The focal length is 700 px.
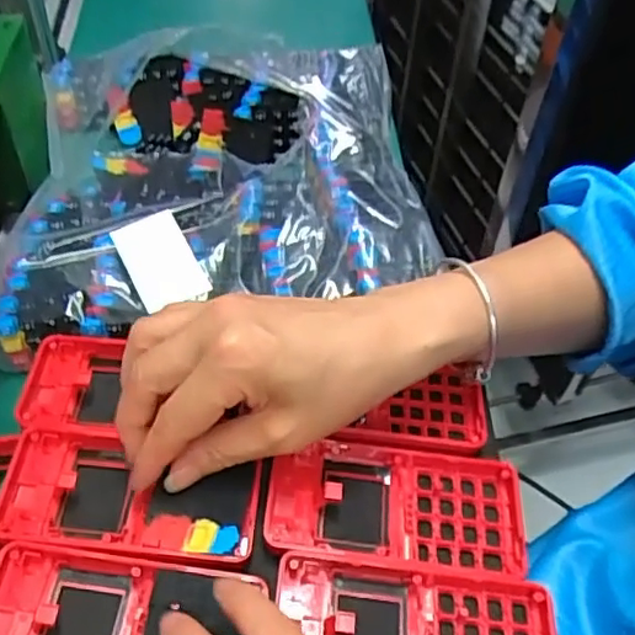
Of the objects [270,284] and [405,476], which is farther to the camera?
[270,284]

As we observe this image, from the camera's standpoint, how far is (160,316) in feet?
1.074

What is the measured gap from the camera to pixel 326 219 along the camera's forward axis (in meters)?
0.478

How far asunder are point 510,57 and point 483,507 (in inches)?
21.99

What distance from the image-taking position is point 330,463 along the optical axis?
356mm

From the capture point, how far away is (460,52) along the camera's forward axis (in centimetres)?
85.6

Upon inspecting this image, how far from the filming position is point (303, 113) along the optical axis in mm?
562

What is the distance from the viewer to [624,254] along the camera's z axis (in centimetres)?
37.8

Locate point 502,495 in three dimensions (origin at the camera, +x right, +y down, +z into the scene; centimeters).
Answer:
(9.4, 9.0, 35.4)

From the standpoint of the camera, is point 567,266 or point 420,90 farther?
point 420,90

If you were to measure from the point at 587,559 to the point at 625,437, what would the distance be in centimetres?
102.7

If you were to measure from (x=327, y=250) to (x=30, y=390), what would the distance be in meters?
0.204

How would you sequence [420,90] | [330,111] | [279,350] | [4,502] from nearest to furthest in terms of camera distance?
[279,350] → [4,502] → [330,111] → [420,90]

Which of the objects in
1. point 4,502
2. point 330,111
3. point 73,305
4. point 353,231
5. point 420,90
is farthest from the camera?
point 420,90

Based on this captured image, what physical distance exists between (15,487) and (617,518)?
1.164 feet

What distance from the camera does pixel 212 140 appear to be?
0.567 m

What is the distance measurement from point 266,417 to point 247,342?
0.038 metres

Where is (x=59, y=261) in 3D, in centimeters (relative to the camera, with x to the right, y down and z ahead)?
(-16.3, -3.5, 43.6)

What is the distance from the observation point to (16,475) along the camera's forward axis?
0.335 m

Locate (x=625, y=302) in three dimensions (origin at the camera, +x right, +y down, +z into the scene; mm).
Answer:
(162, -7, 382)

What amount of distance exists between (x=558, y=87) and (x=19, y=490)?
0.594m

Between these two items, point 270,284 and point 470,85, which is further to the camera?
point 470,85

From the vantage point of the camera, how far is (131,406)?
1.033 ft
